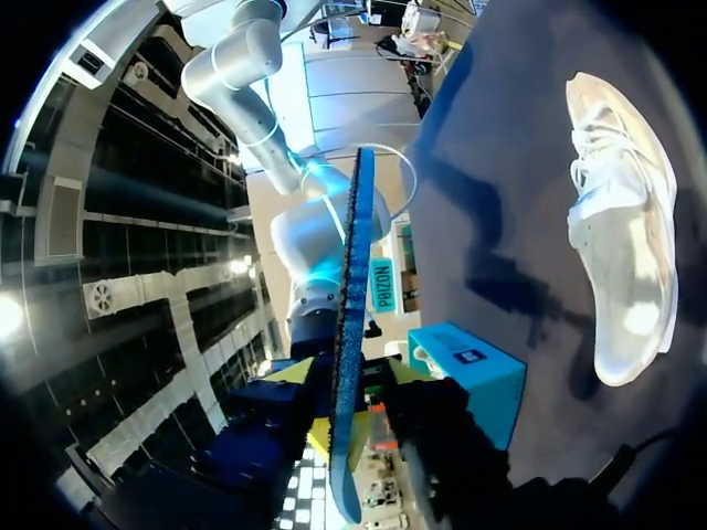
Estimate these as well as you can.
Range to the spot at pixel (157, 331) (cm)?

About 365.9 centimetres

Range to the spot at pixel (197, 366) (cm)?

About 465.8 centimetres

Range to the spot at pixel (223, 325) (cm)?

About 603.1 centimetres

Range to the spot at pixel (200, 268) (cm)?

About 531.2 centimetres

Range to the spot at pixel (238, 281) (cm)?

About 699.2 centimetres

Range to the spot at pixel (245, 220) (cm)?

About 720.5 centimetres

